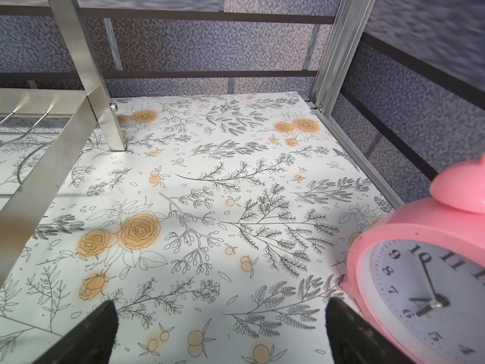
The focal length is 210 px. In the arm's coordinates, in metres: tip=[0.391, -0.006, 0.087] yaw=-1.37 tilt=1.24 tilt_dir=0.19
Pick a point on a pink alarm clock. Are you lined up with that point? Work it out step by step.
Pink alarm clock: at (432, 284)
Spot straight below the gripper: (217, 348)
Offset right in the picture ~ 0.128 m
Offset up in the picture ~ 0.023 m
Picture right, in the arm's axes = (cos(yaw), sin(yaw)) = (cos(-1.37), sin(-1.37)) = (0.199, -0.980)
Picture up, in the arm's axes = (-sin(yaw), cos(yaw)) = (0.980, 0.199)
Move = offset right * picture right + offset up * picture up = 0.128 * (0.199, -0.980) + 0.023 * (0.980, 0.199) = (0.048, -0.121) m
Target = tip + move = (0.391, -0.006) + (0.048, -0.121) = (0.439, -0.127) m
Length of the move = sqrt(0.048**2 + (-0.121)**2) = 0.130 m
Lined up (within 0.02 m)? 0.130 >= 0.02, so no
